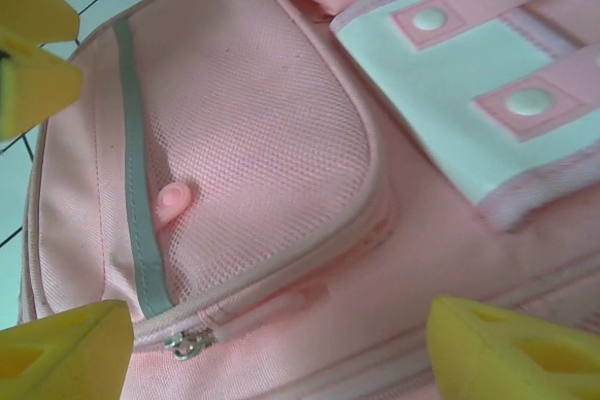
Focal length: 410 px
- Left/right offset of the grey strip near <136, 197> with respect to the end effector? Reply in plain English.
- 5.9 centimetres left.
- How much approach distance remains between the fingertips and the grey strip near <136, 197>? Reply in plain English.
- 8.2 centimetres.
